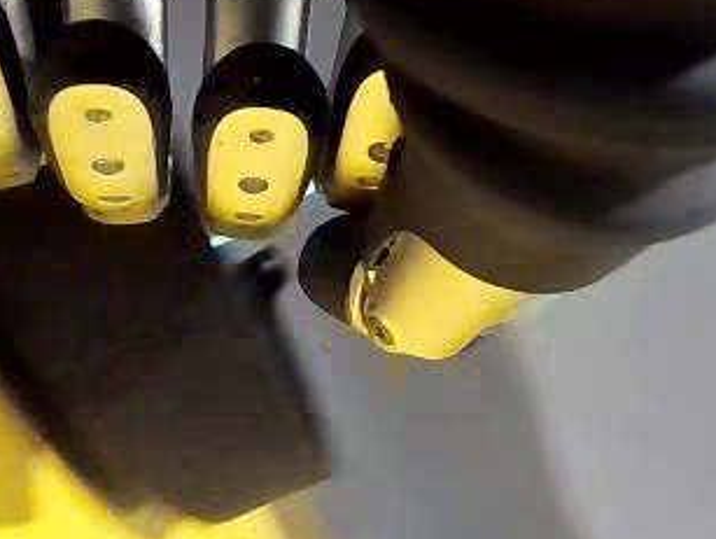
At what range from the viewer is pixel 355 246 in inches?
4.62

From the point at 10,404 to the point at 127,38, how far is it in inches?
3.01

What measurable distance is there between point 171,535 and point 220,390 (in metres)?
0.06

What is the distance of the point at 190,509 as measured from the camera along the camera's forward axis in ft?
0.53

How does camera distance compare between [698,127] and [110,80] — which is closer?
[698,127]

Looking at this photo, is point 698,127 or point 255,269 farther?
point 255,269

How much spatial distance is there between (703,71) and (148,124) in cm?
7.2

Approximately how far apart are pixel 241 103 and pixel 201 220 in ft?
0.12

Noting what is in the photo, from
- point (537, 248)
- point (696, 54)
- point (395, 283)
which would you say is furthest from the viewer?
point (395, 283)

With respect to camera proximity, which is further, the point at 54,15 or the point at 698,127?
the point at 54,15

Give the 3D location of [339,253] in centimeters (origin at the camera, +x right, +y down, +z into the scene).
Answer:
(-0.4, -0.3, 12.5)

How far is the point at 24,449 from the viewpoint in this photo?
12.7 cm

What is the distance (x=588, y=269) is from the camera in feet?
0.26

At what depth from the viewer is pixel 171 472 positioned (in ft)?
0.49

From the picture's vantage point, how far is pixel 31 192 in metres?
0.12

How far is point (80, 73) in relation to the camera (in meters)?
0.09

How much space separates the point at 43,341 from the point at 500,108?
0.11 meters

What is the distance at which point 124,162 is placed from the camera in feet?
0.34

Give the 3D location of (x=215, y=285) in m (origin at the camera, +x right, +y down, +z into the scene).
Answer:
(-0.029, 0.003, 0.137)

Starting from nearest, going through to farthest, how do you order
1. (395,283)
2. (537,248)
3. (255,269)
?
1. (537,248)
2. (395,283)
3. (255,269)

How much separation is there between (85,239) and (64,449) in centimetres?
4.4

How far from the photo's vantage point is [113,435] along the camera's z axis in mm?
142

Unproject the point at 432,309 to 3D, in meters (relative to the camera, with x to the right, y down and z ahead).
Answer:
(0.010, 0.006, 0.100)
